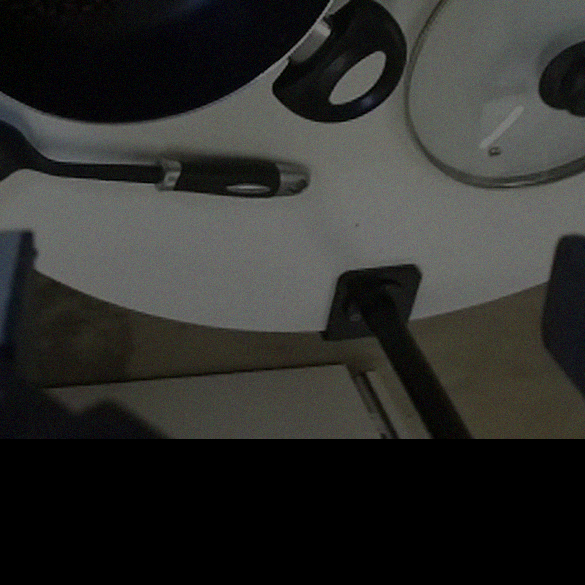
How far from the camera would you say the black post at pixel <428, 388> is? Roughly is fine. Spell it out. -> Ninety-one centimetres
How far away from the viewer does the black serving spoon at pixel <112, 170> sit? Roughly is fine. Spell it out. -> Seventy-two centimetres
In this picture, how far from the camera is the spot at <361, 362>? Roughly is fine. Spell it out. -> Two hundred thirty-five centimetres
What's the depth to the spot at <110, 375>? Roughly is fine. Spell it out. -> Two hundred ten centimetres
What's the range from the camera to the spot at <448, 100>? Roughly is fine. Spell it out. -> Seventy-nine centimetres
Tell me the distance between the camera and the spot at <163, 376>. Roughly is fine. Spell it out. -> Two hundred sixteen centimetres
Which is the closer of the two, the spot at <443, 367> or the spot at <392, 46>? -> The spot at <392, 46>
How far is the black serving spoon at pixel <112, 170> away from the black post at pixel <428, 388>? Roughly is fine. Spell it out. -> Thirty-eight centimetres
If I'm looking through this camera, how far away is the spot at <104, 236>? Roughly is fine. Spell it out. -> Seventy-eight centimetres
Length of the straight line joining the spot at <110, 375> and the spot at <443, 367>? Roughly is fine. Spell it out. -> Eighty-three centimetres
